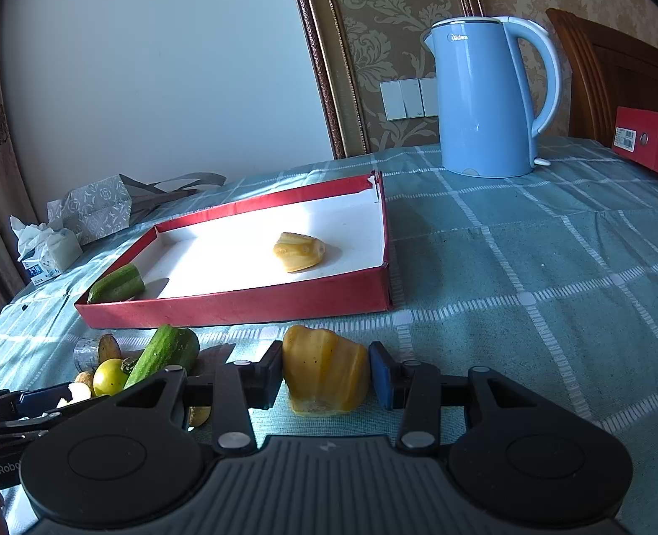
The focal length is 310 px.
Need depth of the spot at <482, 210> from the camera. About 29.9 cm.
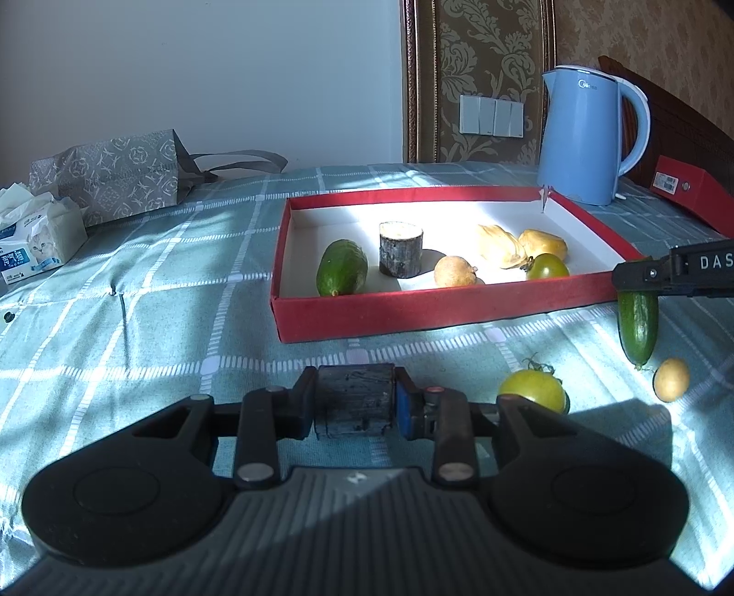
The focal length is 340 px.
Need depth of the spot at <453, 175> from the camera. About 55.5 cm.
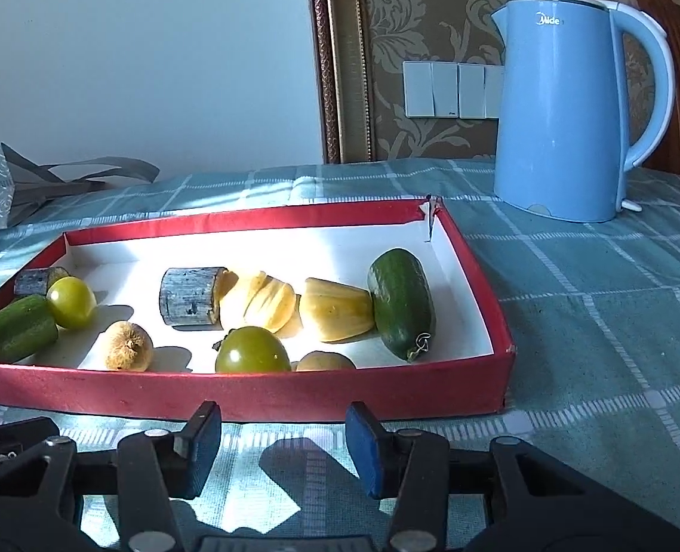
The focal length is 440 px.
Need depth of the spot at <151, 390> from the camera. About 17.5 cm.
